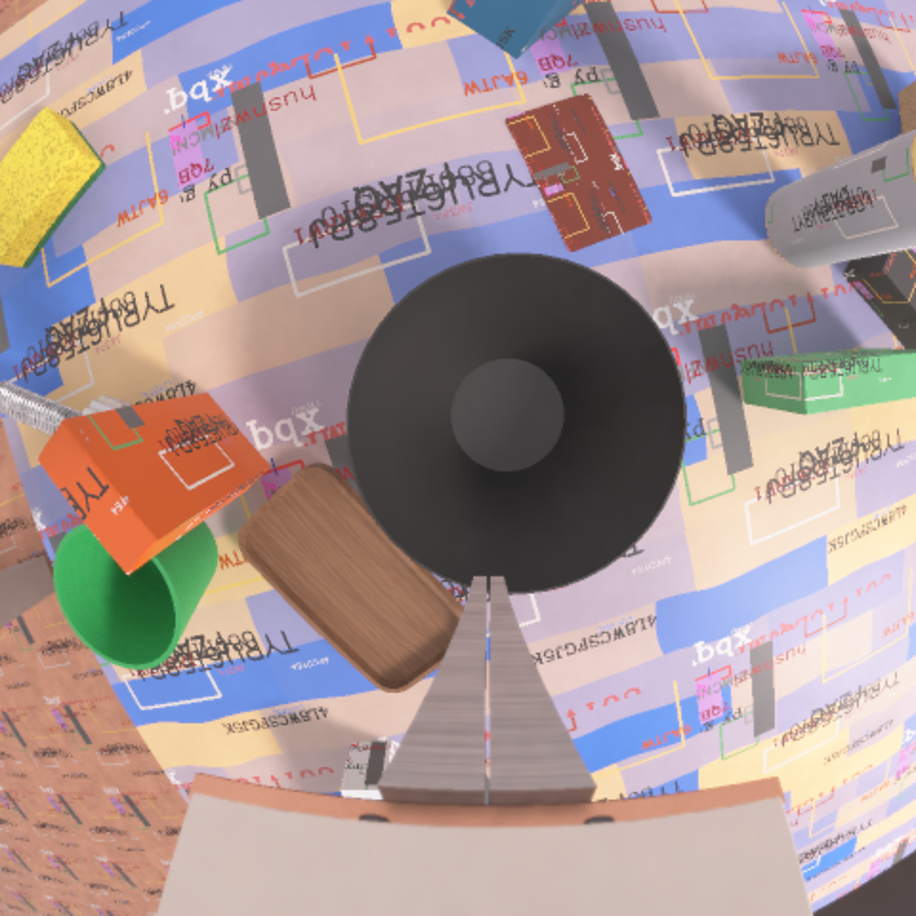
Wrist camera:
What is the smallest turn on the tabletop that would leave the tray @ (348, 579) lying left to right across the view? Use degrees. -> 49°.
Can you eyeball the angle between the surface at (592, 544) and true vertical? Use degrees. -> 33°.
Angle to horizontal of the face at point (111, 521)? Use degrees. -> 0°.
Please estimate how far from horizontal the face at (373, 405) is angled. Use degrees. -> 56°.
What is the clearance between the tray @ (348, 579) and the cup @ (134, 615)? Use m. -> 0.018m.
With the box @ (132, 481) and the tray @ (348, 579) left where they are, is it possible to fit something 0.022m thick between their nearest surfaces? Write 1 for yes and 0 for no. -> 0
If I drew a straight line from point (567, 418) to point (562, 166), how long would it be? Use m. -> 0.140m.
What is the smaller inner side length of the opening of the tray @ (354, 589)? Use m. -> 0.066m.
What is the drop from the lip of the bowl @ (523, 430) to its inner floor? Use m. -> 0.060m.
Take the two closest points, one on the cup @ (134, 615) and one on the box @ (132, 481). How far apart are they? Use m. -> 0.024m.
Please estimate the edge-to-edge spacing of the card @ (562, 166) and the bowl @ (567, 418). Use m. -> 0.053m.
